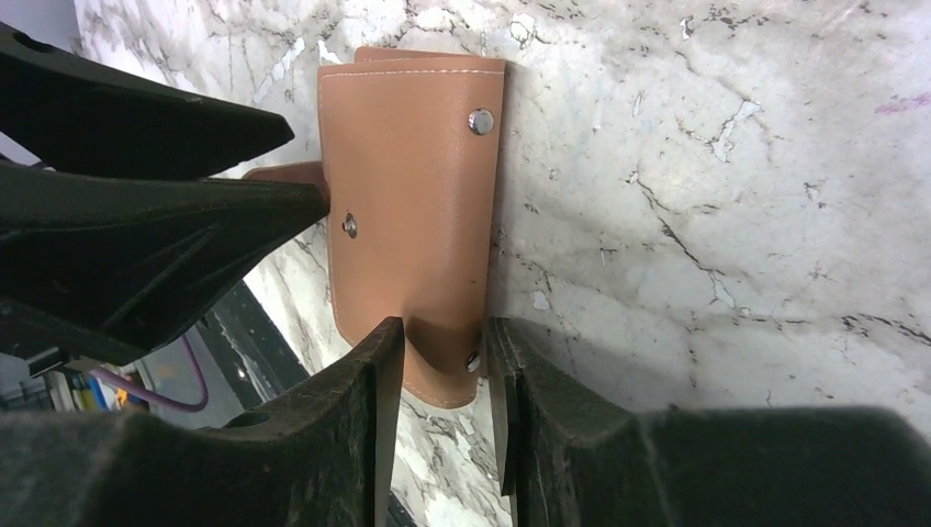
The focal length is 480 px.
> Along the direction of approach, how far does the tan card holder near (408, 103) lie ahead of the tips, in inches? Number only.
1.4
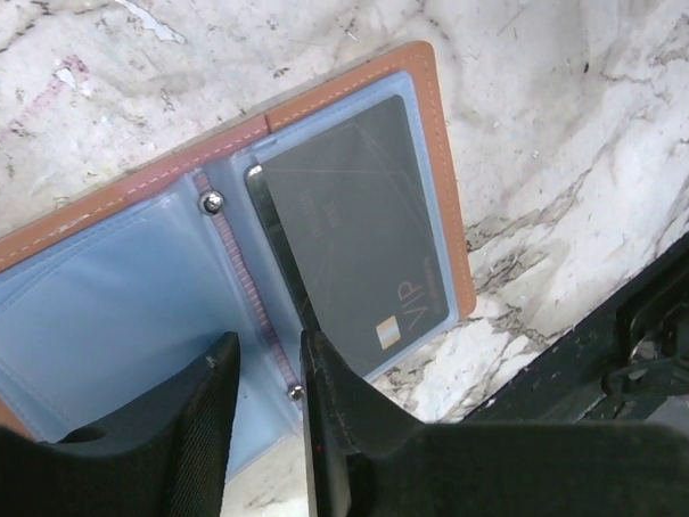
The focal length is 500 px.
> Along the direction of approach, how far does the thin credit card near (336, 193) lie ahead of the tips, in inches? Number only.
1.2
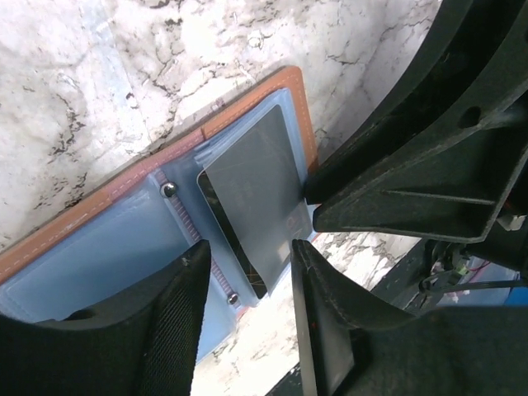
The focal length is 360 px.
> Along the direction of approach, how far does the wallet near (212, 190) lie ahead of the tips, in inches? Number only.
0.8
